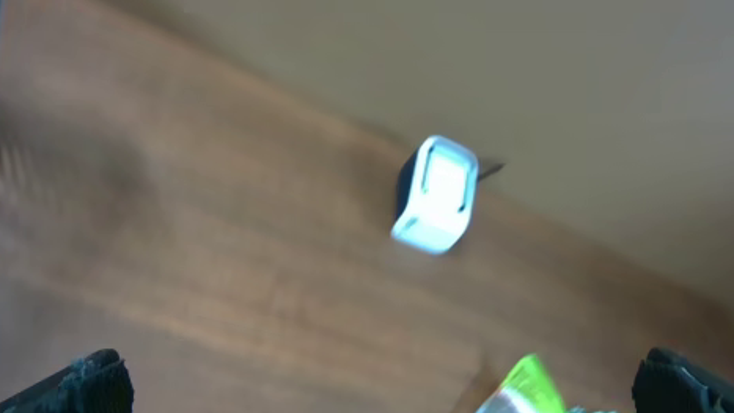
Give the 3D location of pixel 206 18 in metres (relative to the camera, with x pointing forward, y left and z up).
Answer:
(0.652, 0.204, 0.241)

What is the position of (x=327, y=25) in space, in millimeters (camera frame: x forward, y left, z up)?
(638, 49, 227)

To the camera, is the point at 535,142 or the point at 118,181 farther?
the point at 535,142

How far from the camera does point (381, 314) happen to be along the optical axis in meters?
0.588

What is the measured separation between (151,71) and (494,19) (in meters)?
0.416

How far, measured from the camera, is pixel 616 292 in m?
0.842

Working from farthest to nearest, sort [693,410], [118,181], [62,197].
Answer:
[118,181] → [62,197] → [693,410]

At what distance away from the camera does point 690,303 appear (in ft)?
3.096

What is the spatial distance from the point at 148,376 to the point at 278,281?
0.511 ft

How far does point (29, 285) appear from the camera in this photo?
1.412 ft

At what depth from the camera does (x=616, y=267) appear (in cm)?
88.5

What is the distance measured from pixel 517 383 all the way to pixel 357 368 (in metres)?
0.190

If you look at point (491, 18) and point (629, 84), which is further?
point (629, 84)

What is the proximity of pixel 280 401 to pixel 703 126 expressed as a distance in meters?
0.649

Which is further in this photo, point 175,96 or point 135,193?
point 175,96

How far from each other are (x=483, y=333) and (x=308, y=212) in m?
0.268

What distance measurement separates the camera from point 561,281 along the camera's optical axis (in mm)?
783

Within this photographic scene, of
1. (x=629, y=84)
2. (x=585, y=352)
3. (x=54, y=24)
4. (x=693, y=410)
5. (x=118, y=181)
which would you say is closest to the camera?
(x=693, y=410)

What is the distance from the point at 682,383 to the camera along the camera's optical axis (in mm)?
80

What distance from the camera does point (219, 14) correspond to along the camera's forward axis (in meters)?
0.646

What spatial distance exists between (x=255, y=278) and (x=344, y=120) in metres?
0.299

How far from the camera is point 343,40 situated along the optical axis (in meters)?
0.652

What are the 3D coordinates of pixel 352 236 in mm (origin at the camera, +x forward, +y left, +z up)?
(630, 17, -36)
